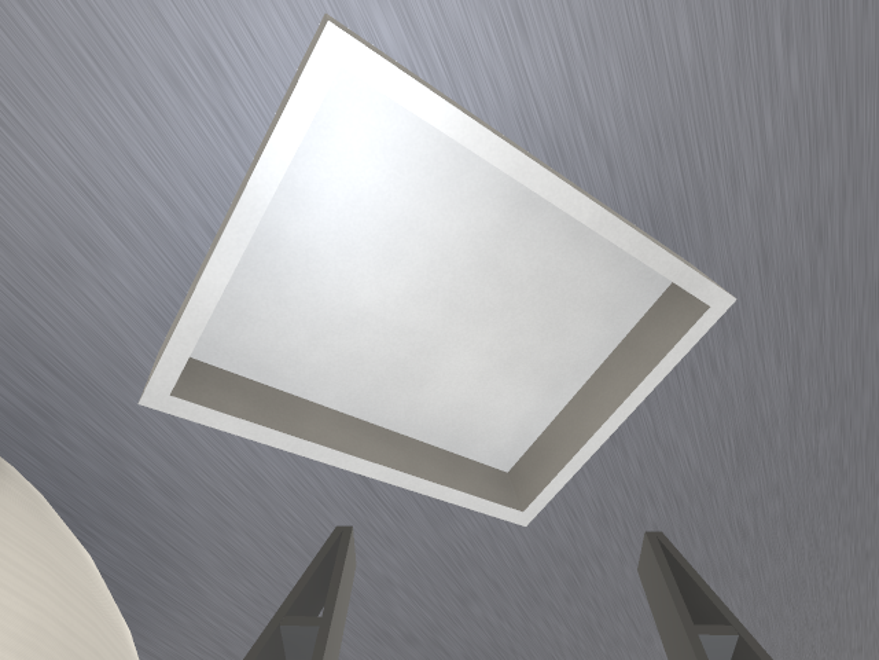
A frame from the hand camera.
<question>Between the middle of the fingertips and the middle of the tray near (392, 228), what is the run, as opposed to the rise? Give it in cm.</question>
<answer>3</answer>
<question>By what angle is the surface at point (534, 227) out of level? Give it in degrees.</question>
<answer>0</answer>
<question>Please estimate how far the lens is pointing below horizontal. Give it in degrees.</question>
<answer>56</answer>
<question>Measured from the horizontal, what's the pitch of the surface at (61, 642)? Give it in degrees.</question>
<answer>74</answer>
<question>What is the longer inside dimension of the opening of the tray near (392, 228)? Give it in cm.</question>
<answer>11</answer>
